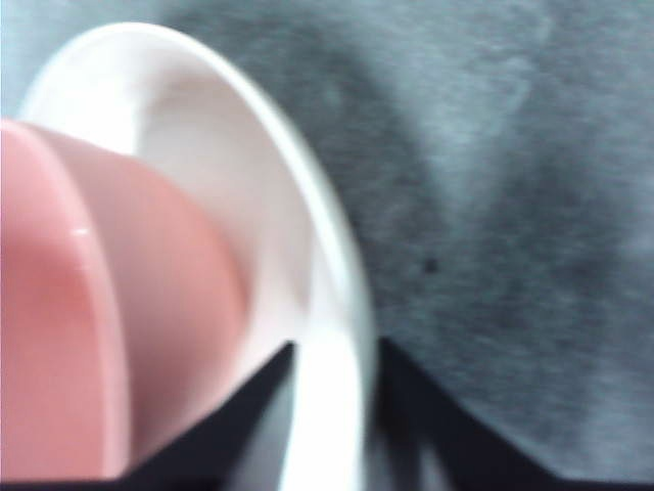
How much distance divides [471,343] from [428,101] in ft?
0.200

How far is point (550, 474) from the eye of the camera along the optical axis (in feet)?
0.223

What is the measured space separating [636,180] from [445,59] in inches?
1.96

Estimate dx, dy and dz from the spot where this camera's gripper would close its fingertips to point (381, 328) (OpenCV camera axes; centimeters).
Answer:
(1.2, -0.6, 0.5)

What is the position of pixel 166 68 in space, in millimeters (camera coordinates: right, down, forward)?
(-52, -54, 141)

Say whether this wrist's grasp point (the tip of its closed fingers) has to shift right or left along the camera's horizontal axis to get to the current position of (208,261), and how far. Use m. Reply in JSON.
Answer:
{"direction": "left", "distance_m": 0.034}

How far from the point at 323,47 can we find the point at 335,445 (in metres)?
0.110

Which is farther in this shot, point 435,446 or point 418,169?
point 418,169

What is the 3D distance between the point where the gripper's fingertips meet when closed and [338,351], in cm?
0.1

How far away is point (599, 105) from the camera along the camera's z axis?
93 millimetres

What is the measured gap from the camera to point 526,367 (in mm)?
109

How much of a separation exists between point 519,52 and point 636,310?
0.059 m

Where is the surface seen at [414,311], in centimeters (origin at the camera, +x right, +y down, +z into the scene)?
(2.1, 1.8, 12.3)

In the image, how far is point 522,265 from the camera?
106 mm

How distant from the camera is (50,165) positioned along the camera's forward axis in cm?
10.2

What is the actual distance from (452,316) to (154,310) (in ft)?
0.234

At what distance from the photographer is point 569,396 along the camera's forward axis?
0.104 meters

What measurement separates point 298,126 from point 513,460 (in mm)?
102

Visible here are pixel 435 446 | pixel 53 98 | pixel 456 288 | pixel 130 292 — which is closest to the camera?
pixel 435 446

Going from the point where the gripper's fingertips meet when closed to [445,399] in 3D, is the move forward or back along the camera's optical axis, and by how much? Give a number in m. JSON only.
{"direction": "back", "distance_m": 0.034}

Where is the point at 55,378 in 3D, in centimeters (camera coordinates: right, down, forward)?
(-7.2, 3.5, 11.9)

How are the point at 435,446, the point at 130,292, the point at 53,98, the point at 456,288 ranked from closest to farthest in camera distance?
1. the point at 435,446
2. the point at 130,292
3. the point at 456,288
4. the point at 53,98

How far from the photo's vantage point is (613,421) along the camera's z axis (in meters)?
0.098

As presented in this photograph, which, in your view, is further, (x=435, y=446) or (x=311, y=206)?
(x=311, y=206)

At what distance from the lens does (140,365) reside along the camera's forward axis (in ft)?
0.308

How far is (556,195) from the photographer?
10.0 centimetres

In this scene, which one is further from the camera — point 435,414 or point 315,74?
point 315,74
